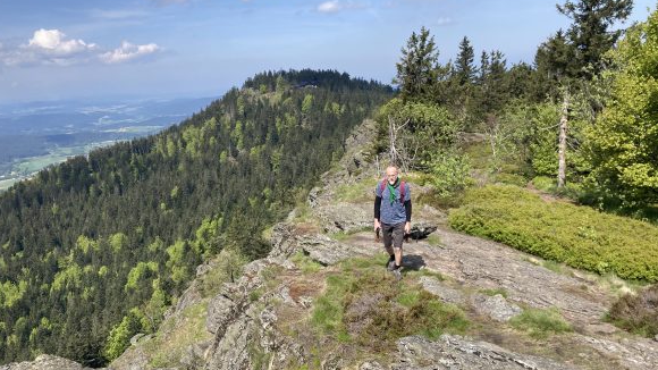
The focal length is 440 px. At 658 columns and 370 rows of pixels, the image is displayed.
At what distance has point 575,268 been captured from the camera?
58.7 feet

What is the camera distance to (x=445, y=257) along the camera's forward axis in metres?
17.0

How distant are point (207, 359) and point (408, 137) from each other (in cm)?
3051

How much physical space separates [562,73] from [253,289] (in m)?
46.9

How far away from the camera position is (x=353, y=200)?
90.4 ft

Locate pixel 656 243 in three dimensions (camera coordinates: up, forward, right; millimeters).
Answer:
(-2437, 18211, 13636)

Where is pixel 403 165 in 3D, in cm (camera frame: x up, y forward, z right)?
(183, 4036, 687)

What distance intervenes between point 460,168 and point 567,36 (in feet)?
105

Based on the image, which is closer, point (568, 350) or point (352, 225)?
point (568, 350)

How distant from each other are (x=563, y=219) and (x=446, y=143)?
22.3 metres

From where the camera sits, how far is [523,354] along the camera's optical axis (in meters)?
9.61

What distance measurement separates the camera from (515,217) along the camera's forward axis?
2093cm

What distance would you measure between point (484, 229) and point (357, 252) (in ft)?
23.0

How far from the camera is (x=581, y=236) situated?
1911 cm

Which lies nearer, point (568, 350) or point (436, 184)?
point (568, 350)

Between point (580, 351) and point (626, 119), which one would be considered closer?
point (580, 351)

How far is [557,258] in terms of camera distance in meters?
18.4

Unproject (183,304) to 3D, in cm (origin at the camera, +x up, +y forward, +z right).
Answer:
(-1992, 7225, -2425)

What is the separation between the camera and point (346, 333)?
1145cm

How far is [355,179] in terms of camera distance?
5140 cm

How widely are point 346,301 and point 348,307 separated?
273mm

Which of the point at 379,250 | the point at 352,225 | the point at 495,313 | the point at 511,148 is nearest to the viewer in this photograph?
the point at 495,313

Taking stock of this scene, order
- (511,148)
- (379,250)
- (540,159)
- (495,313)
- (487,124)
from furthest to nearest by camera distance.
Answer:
1. (487,124)
2. (511,148)
3. (540,159)
4. (379,250)
5. (495,313)
